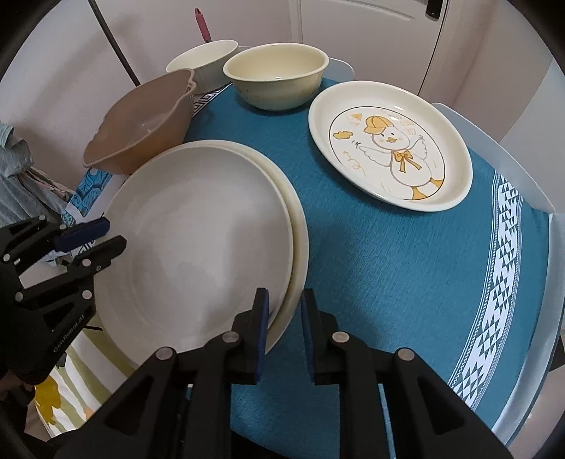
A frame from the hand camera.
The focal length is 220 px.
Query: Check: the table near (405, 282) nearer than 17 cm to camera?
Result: Yes
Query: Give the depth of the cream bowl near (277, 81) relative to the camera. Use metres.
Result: 0.149
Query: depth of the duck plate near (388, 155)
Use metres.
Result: 0.161
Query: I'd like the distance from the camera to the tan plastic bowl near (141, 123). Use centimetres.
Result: 21.5
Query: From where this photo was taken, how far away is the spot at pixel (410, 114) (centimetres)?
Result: 17.2
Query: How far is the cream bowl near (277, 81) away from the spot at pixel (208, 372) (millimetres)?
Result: 197
